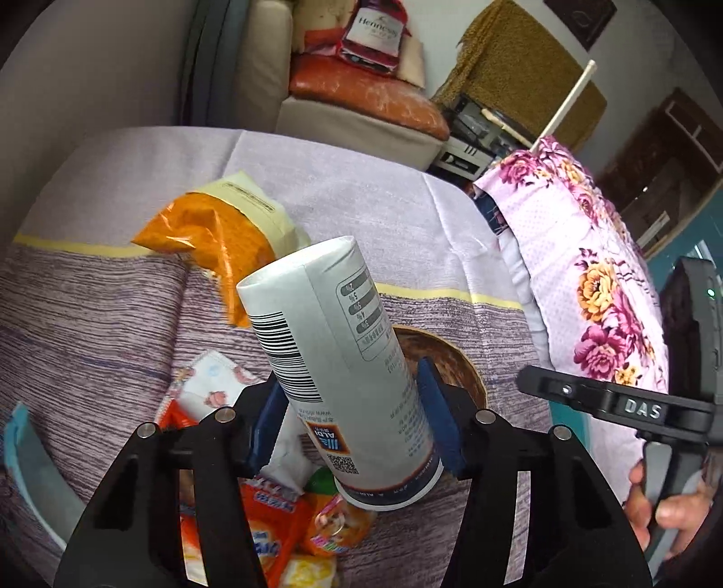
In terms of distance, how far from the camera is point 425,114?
0.865 meters

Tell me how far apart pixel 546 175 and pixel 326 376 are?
75.5 cm

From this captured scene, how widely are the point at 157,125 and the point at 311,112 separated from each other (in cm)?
50.4

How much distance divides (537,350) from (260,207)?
629mm

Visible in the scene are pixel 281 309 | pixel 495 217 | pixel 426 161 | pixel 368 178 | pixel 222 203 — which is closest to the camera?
pixel 281 309

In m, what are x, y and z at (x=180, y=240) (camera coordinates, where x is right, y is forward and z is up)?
(-0.105, 0.143, 0.033)

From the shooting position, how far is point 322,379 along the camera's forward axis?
0.077m

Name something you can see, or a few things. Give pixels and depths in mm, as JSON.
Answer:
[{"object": "woven bowl", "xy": [457, 367], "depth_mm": 160}]

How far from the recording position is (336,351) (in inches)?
3.01

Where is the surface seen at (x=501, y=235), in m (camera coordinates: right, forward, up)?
(0.388, 0.644, 0.155)

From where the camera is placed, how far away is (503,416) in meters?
0.209

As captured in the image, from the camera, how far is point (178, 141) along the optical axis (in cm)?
23.4

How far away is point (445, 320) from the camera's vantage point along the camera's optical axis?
23.4cm

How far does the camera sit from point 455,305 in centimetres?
24.9

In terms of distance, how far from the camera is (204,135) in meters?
0.252

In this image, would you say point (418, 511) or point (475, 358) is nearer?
point (418, 511)

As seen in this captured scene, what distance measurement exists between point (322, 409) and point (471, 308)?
0.713ft

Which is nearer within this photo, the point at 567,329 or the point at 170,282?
the point at 170,282
